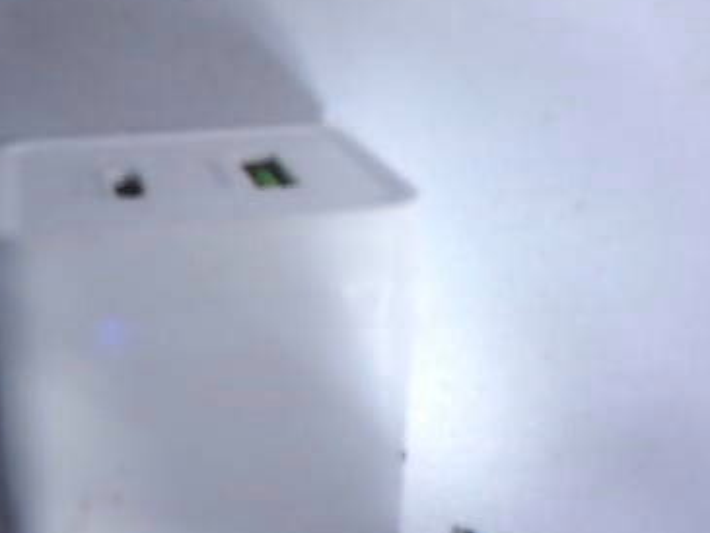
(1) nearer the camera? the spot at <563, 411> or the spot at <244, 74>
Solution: spot at <244, 74>
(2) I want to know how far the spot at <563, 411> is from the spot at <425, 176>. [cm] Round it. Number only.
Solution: 5
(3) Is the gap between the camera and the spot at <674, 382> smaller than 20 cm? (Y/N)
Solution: Y
